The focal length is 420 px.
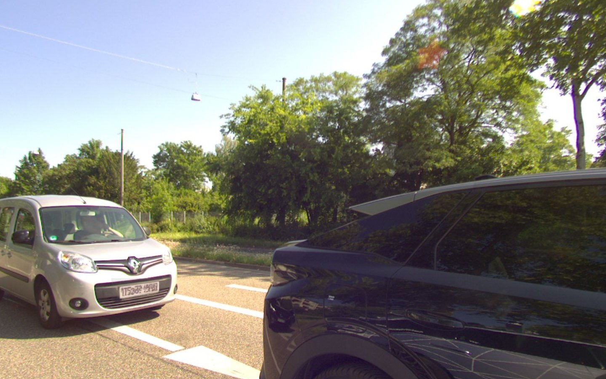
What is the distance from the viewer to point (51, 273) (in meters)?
4.96

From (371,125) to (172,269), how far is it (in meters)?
17.4

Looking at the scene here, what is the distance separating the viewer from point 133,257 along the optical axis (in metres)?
5.36

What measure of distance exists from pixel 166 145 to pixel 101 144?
380 inches

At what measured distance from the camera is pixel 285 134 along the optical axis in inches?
852

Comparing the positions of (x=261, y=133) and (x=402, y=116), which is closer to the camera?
(x=402, y=116)

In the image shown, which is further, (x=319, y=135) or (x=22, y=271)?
(x=319, y=135)

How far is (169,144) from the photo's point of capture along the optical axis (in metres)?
62.5

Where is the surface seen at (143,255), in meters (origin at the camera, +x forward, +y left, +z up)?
(5.53, 2.17, -0.86)

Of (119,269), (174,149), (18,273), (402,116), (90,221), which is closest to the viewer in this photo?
(119,269)

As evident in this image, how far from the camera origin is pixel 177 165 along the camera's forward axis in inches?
2357

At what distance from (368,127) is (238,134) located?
28.2ft

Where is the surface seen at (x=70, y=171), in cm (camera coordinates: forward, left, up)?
(5256, 3014, 229)

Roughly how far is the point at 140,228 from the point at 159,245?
30.6 inches

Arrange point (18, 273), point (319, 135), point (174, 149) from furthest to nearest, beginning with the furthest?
point (174, 149)
point (319, 135)
point (18, 273)

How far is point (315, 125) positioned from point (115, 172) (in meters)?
34.6

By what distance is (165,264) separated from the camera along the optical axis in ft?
19.3

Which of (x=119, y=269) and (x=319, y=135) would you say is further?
(x=319, y=135)

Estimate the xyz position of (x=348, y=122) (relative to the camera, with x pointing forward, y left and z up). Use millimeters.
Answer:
(23233, -2410, 3507)

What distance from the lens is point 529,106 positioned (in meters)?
22.2

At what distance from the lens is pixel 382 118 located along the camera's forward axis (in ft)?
61.8

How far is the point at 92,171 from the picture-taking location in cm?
5075

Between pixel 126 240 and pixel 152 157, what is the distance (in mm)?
59455
